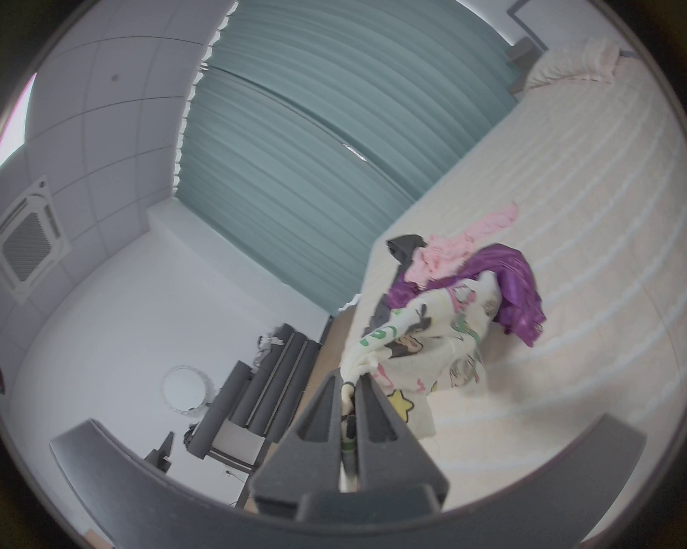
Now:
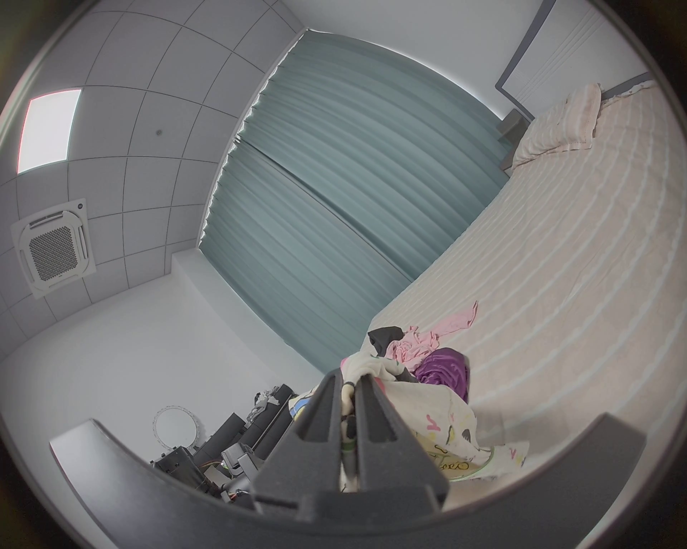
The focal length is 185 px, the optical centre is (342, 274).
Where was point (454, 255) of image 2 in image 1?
[468, 167]
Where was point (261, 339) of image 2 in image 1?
[255, 281]
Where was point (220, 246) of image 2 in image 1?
[197, 188]
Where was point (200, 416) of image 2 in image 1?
[207, 371]
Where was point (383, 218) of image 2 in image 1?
[382, 132]
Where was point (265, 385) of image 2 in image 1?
[266, 327]
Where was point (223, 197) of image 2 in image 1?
[194, 133]
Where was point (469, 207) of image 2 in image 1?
[476, 125]
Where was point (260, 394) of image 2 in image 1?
[262, 337]
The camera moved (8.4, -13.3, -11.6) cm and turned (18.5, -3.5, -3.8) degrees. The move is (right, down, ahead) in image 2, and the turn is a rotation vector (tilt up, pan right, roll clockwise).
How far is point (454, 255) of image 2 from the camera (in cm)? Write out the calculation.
Match in image 1: (468, 167)
Lens distortion: too large to triangulate
Depth ≈ 96.9 cm
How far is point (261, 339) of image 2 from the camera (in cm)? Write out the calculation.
Match in image 1: (255, 281)
Lens distortion: too large to triangulate
Depth ≈ 215.9 cm
